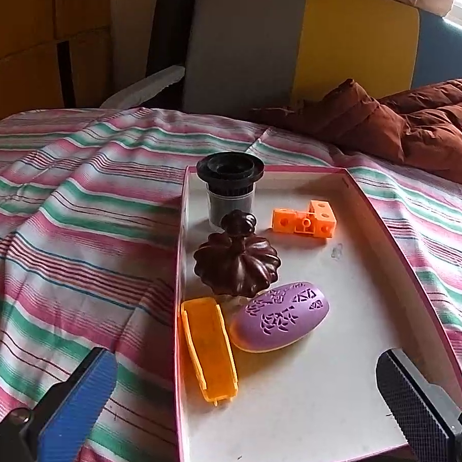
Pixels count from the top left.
Query: How wide is the purple oval case near <283, 314> from the gripper's point of view?
A. 2cm
B. 4cm
C. 13cm
D. 7cm
Result: B
Query: From the camera, how far is the brown quilt near <444, 128>?
A. 27cm
B. 74cm
C. 45cm
Result: C
Query: Checking: how far is the purple oval case near <283, 314> from my camera right now?
A. 20cm
B. 12cm
Result: A
